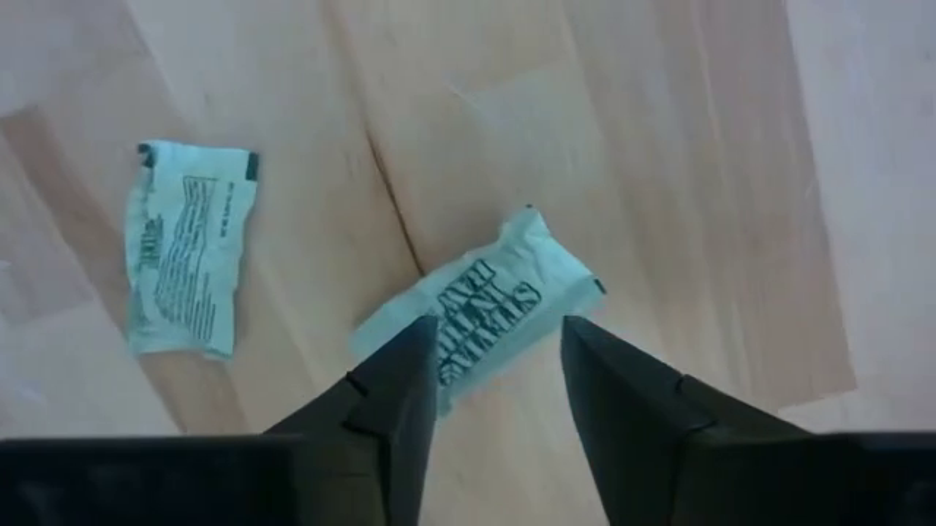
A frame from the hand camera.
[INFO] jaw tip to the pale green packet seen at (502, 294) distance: 1.1 cm
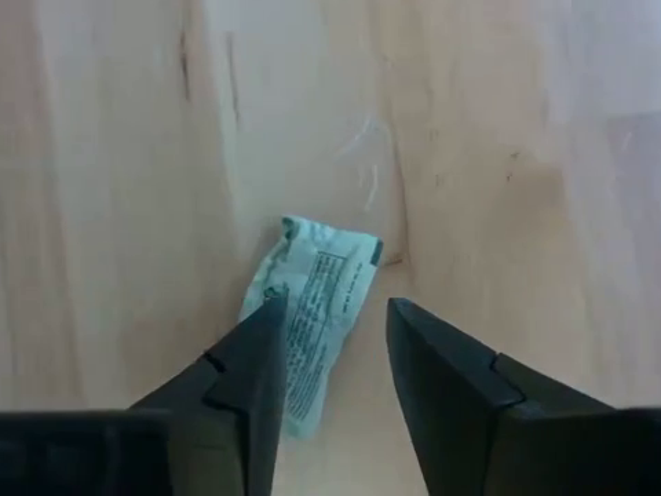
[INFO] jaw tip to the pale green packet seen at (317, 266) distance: 1.5 cm
